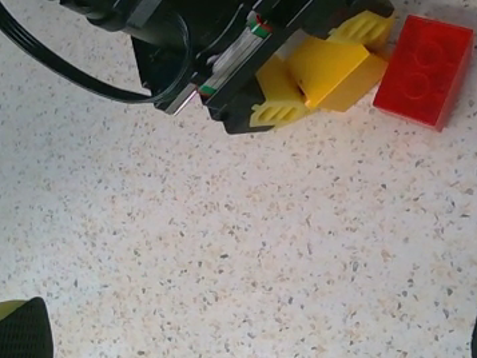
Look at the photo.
Shifting my gaze from the red brick near (424, 70) to the yellow brick near (337, 83) in this shot, do my eyes move left or right?
Answer: Left
If you listed the objects in the order a Hebrew reader scans a line, which comes last, the yellow brick near (337, 83) or the red brick near (424, 70)?
Answer: The yellow brick
